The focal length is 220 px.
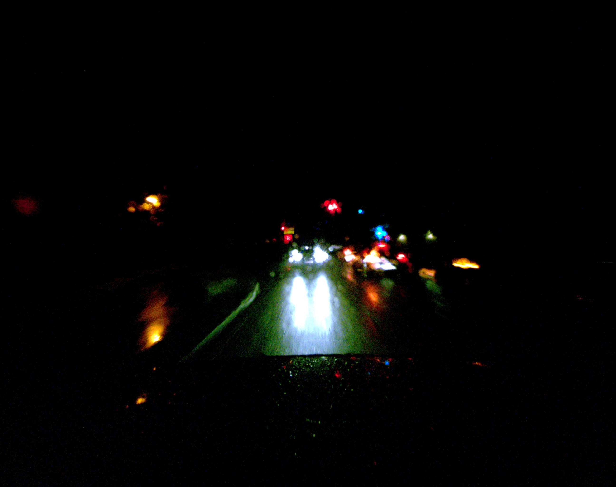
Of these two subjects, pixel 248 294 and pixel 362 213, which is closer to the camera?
pixel 248 294

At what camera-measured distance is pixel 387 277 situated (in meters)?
9.04

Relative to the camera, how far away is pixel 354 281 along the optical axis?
9.29 metres

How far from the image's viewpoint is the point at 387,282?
29.5 ft

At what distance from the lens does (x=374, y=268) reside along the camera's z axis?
29.9 ft

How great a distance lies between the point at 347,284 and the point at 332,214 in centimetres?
1878

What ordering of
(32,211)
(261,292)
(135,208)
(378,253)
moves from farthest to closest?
(135,208), (32,211), (378,253), (261,292)

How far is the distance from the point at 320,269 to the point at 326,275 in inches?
107

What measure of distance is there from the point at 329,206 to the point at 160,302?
22.2 meters

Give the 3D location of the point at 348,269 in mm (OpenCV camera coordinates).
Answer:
(2440, 1497, 13562)

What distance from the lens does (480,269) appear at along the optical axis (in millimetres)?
3204

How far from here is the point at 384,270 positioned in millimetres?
9062

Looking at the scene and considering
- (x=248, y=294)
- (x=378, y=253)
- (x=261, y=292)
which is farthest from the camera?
(x=378, y=253)

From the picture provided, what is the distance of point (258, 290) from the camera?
815 cm

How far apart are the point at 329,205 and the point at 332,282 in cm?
1851

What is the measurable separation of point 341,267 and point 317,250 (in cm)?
218

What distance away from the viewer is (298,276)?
11.4 m

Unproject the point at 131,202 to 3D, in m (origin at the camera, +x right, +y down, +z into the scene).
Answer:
(-56.68, -13.71, 68.82)

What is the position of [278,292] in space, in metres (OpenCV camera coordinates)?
(-1.09, 1.66, 7.77)

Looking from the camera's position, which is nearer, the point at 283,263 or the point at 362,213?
the point at 283,263

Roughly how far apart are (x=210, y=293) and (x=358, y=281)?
5.75 m

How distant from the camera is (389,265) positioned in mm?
9086
